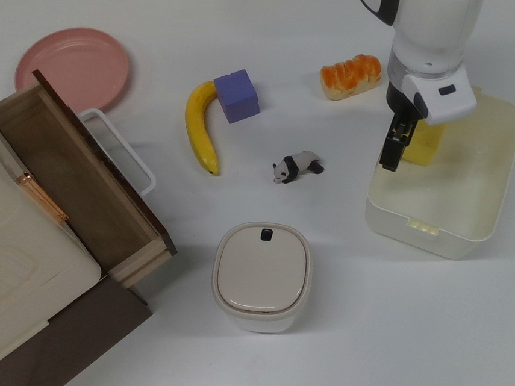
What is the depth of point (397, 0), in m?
0.60
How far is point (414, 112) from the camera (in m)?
0.72
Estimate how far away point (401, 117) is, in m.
0.73
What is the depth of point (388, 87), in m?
0.73
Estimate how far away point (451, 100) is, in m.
0.65
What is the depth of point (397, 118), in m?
0.74
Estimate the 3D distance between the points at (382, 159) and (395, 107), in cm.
8.2
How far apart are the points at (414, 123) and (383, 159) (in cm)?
6.8
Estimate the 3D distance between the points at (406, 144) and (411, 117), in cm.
5.8
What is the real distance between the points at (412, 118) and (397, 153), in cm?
5.3
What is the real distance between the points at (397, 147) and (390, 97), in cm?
6.8
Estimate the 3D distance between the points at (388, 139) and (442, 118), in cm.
10.5
